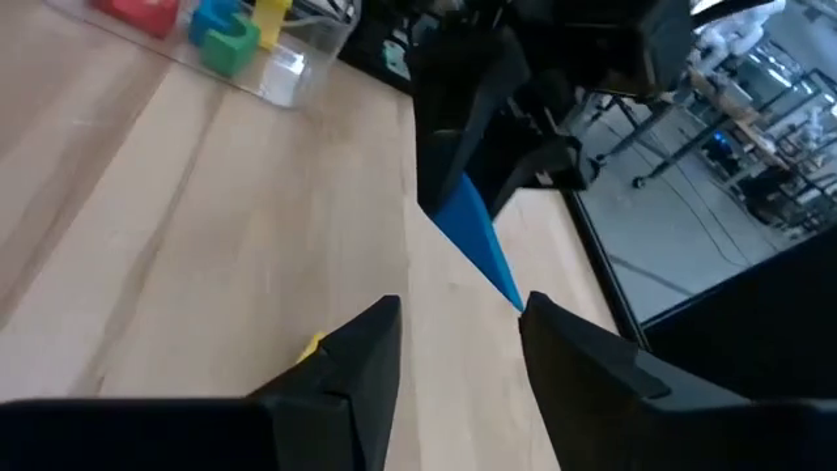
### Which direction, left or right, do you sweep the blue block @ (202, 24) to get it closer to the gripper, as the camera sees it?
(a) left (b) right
b

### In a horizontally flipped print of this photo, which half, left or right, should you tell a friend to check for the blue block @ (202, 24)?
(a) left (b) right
b

